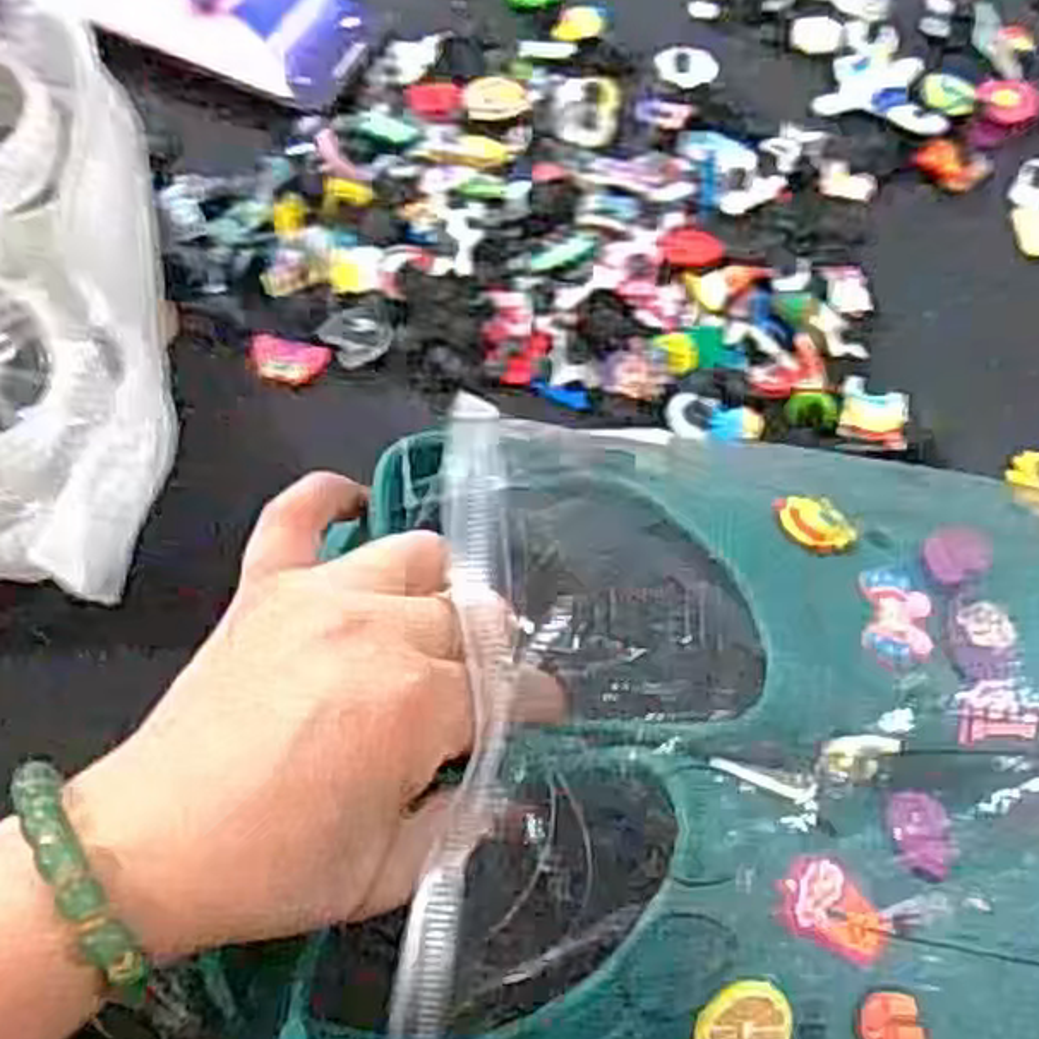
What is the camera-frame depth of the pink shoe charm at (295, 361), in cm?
49.9
